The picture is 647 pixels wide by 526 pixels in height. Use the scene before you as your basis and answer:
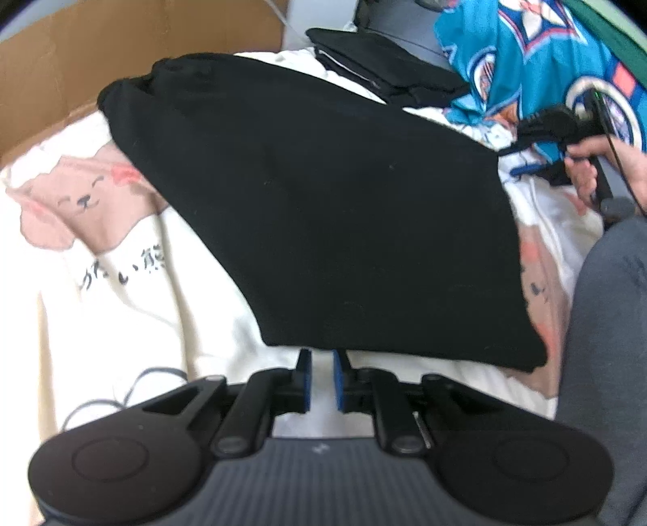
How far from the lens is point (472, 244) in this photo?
0.243m

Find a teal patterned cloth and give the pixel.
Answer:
[526, 61]

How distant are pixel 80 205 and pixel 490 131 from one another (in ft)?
2.051

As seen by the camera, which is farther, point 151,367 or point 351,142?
point 351,142

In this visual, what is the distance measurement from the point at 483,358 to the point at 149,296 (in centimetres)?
23.7

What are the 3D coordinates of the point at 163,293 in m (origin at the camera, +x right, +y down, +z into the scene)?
(-0.105, 0.006, 0.180)

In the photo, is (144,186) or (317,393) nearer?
(317,393)

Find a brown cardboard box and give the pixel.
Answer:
[81, 53]

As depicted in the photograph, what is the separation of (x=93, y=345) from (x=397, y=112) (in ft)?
1.356

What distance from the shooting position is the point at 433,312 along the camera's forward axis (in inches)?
7.78

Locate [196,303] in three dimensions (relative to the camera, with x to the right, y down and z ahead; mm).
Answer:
(-83, 12, 188)

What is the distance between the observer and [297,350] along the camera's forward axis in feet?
0.606

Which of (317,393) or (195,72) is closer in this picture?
(317,393)

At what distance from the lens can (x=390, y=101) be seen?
1.290 feet

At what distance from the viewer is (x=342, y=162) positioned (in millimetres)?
269

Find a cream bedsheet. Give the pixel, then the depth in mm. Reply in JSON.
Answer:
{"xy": [121, 324], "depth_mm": 164}

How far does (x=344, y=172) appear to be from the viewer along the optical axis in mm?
261

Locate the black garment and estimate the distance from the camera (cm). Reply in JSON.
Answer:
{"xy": [324, 202], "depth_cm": 23.5}

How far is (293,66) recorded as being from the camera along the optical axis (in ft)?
1.350

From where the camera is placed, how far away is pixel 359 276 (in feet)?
0.666

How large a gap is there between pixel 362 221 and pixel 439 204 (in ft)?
0.294
